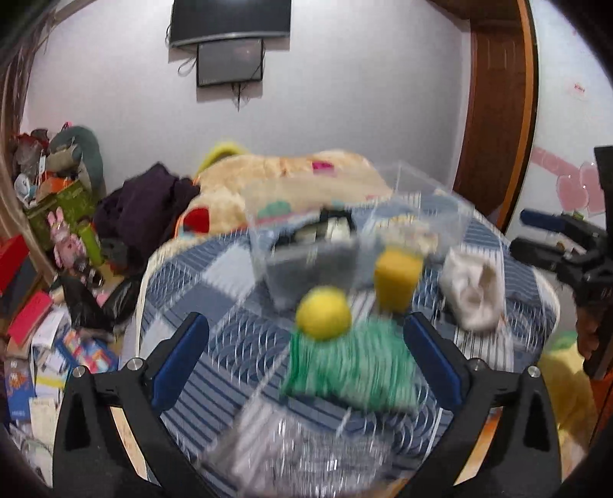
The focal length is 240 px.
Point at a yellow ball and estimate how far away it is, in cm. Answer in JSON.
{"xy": [324, 312], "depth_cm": 17.9}
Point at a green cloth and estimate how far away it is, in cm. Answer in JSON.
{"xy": [356, 364], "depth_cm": 15.7}
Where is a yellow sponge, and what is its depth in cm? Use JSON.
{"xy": [397, 274], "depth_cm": 18.2}
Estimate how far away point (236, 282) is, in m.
0.263
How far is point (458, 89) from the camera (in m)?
1.529
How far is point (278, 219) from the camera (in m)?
0.345
